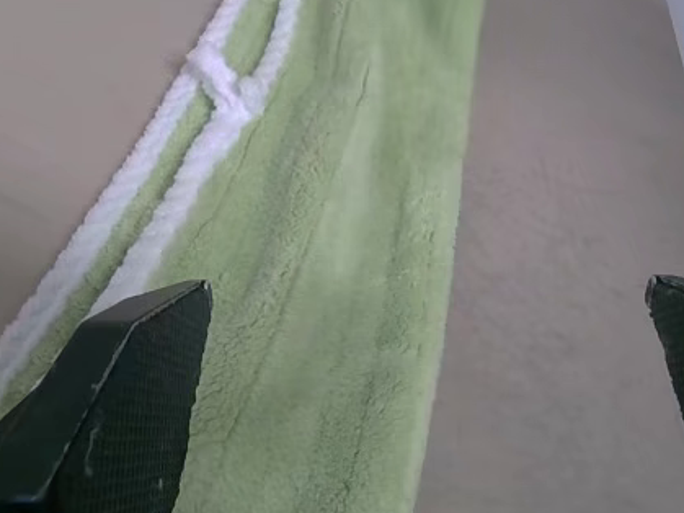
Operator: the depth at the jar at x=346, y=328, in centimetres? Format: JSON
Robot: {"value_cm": null}
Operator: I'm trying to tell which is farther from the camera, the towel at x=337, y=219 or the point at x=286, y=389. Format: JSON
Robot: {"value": "towel at x=337, y=219"}
